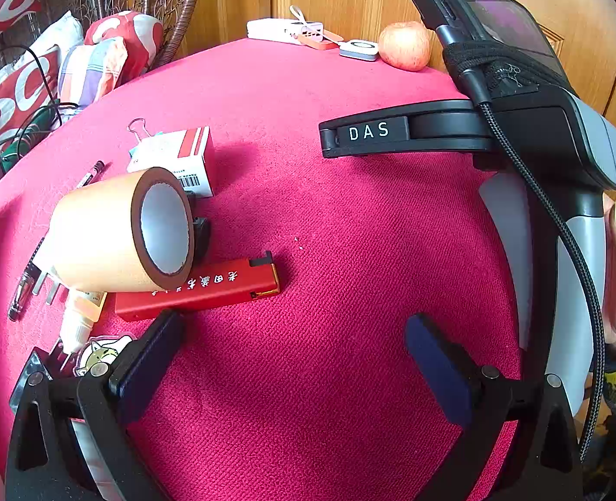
In this image, the depth of the surface at x=463, y=229 is roughly 15 cm.
As the crow flies, the surface at x=253, y=33 to the surface at x=219, y=170 is 44 cm.
The distance between the camera and the surface at x=266, y=47 comes out to 35 cm.
Of the surface at x=457, y=307 and the surface at x=369, y=31, the one nearer the lens is the surface at x=457, y=307.
The surface at x=454, y=247 appears at a camera distance of 14 cm.
Between the surface at x=219, y=170 and the surface at x=253, y=33, the object deeper in the scene is the surface at x=253, y=33.
